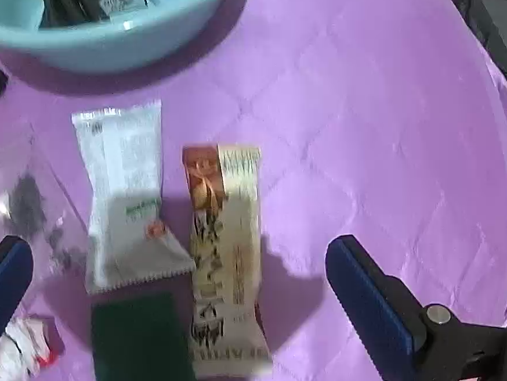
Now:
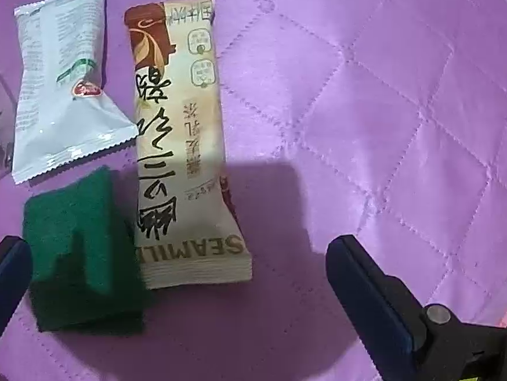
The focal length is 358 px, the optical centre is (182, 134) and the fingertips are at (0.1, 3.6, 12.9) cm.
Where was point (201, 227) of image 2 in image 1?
[240, 340]
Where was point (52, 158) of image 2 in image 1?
[121, 278]
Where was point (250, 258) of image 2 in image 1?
[272, 361]
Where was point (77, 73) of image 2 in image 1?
[148, 212]
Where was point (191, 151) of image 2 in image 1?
[237, 285]
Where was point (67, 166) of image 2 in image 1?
[134, 285]
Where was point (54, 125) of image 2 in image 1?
[126, 254]
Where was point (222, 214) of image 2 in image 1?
[256, 332]
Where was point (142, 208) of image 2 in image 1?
[197, 324]
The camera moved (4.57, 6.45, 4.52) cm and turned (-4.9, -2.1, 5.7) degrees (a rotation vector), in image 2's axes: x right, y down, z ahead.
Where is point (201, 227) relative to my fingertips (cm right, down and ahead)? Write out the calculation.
Match in image 1: (240, 340)
Lens distortion: too large to triangulate
Estimated depth ≈ 15.3 cm
Right of the camera = (x - centre x) × depth / focal length = (201 - 182) × 15.3 / 358 = 0.8 cm
Down from the camera = (y - centre y) × depth / focal length = (227 - 134) × 15.3 / 358 = 4.0 cm
From the fingertips = (right, down, depth) - fingertips = (0.8, 4.0, 15.3) - (0.1, 3.6, 12.9) = (0.7, 0.4, 2.4) cm
If I closed now, would that point be between the fingertips? no
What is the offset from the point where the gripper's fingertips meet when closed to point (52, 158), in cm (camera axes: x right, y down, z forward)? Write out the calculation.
Match in image 1: (121, 278)
Lens distortion: large, but it has little effect on this depth
Corrected for the turn = (121, 278) rotated by (4.9, 2.1, -5.7) degrees = (149, 247)
Parallax in x = 149 - 52 = 97 px
Pixels from centre = 149 - 182 = -33 px
Depth = (focal length × move right - pixels from centre × move ahead) / parallax = (358 × 4.57 - (-33) × 4.52) / 97 = (1636.06 - (-149.16)) / 97 = 1785.22 / 97 = 18.4 cm
Right of the camera ≈ -7.1 cm
Down from the camera ≈ 1.3 cm
From the fingertips = (right, down, depth) - fingertips = (-7.1, 1.3, 18.4) - (0.1, 3.6, 12.9) = (-7.2, -2.3, 5.5) cm
If I closed now, would that point be between the fingertips? no
